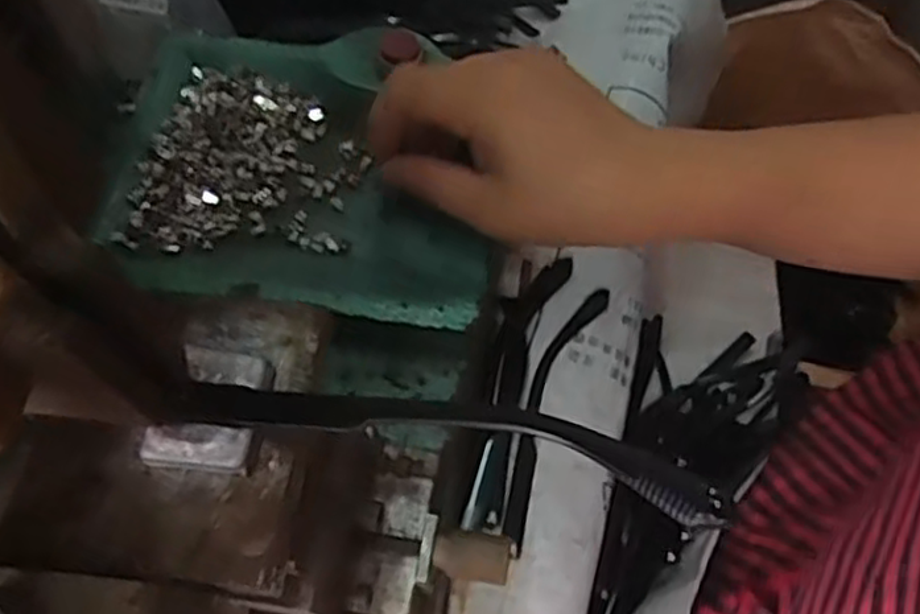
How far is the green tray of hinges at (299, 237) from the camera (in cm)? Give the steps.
Endpoints: (98, 239), (483, 239)
Real size ~ 20.1 cm
Size in pixels = 483 - 98 = 385 px
Focal length ~ 840 px
Distance = focal length * real size / size in pixels = 840 * 20.1 / 385 = 43.9 cm
